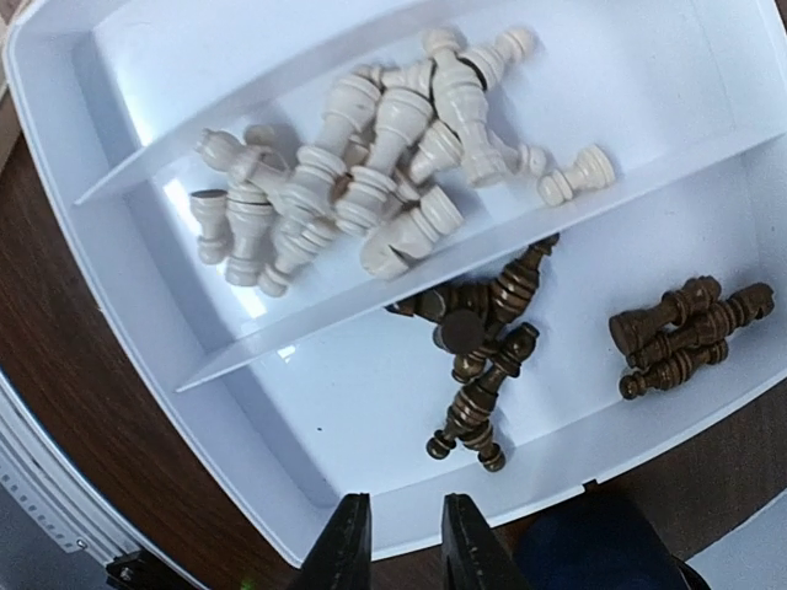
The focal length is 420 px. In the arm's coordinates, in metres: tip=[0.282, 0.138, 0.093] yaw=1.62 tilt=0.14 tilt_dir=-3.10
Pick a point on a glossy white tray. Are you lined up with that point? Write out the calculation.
Glossy white tray: at (310, 396)
Spot straight below the gripper: (405, 372)
Error right in the picture ≈ -0.041 m
Error up in the picture ≈ -0.012 m
Picture right, in the arm's axes = (cos(yaw), sin(yaw)) = (cos(1.62), sin(1.62)) = (-0.049, 0.999)
Picture up, in the arm's axes = (-sin(yaw), cos(yaw)) = (-0.999, -0.049)
Move = error right × picture right + error up × picture up = -0.041 × (-0.049, 0.999) + (-0.012) × (-0.999, -0.049) = (0.014, -0.040) m
Goal = tip + move = (0.282, 0.138) + (0.014, -0.040) = (0.296, 0.098) m
Length of the move = √(0.014² + (-0.040)²) = 0.042 m
Lined up (within 0.02 m)? 0.042 ≥ 0.02, so no
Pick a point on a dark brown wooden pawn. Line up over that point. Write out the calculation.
Dark brown wooden pawn: at (673, 371)
Spot straight below the gripper: (405, 372)
Error right in the picture ≈ 0.118 m
Error up in the picture ≈ -0.001 m
Picture right, in the arm's axes = (cos(yaw), sin(yaw)) = (cos(1.62), sin(1.62)) = (-0.049, 0.999)
Picture up, in the arm's axes = (-sin(yaw), cos(yaw)) = (-0.999, -0.049)
Move = error right × picture right + error up × picture up = 0.118 × (-0.049, 0.999) + (-0.001) × (-0.999, -0.049) = (-0.005, 0.118) m
Goal = tip + move = (0.282, 0.138) + (-0.005, 0.118) = (0.277, 0.256) m
Length of the move = √((-0.005)² + 0.118²) = 0.118 m
Lined up to begin with (within 0.02 m)? 0.118 ≥ 0.02, so no
